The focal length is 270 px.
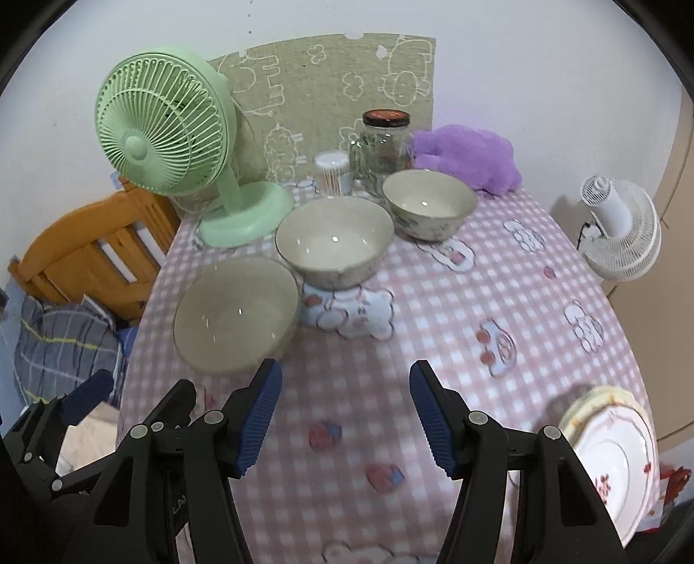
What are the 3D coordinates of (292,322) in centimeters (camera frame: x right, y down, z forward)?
(-4.1, 2.0, 21.0)

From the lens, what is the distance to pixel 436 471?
0.19 m

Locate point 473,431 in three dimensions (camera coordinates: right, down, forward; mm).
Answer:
(40, 42, 68)

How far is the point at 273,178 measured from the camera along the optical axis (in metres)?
0.48

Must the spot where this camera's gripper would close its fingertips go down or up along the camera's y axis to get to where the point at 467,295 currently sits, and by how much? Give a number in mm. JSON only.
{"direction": "up", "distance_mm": 40}

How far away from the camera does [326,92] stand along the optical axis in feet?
1.17

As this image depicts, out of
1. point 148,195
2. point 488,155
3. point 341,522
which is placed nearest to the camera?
point 341,522

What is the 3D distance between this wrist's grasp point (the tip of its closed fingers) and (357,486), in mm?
139

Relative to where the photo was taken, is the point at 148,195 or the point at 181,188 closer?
the point at 181,188

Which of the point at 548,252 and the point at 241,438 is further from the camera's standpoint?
the point at 548,252

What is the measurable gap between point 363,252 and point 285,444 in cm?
23.3

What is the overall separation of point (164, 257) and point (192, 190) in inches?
15.59

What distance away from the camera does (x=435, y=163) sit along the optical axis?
0.40m

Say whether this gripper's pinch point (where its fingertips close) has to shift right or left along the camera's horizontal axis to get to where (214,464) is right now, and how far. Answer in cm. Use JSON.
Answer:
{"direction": "left", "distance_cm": 3.6}

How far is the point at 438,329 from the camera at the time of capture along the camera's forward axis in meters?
0.27

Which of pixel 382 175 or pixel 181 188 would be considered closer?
pixel 181 188

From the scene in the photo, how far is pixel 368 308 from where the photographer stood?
0.975ft

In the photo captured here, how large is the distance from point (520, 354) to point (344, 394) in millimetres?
196

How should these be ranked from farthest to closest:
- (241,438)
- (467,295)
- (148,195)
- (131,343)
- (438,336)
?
(131,343)
(148,195)
(467,295)
(438,336)
(241,438)

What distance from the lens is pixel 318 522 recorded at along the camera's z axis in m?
0.17

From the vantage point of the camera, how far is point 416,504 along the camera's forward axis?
0.17 m

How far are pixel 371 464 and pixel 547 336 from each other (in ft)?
0.81

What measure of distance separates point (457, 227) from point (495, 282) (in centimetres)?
8.6

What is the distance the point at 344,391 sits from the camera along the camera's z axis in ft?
0.80

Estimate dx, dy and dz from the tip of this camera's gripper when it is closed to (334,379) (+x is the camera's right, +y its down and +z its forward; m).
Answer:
(-0.011, 0.043, 0.122)

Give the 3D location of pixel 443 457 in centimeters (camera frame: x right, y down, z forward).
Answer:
(3.1, 5.1, 7.0)

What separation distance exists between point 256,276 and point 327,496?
0.22 metres
